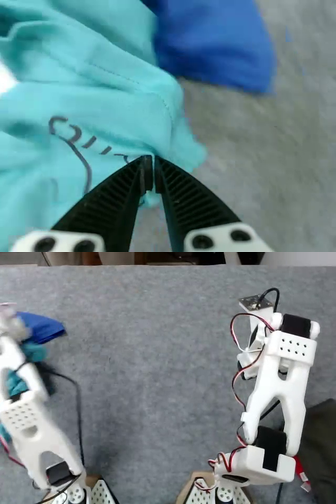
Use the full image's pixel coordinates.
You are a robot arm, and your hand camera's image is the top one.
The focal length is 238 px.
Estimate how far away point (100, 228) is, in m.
0.082
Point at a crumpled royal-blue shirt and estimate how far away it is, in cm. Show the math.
Location: (210, 42)
Edges: (154, 46), (272, 46)
Apparent span = 272 - 154 = 118 px
Physical span: about 9.2 cm
Distance = focal length * physical span / apparent span = 238 * 9.2 / 118 = 18.6 cm
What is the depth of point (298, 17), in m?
0.185
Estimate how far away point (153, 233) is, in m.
0.228
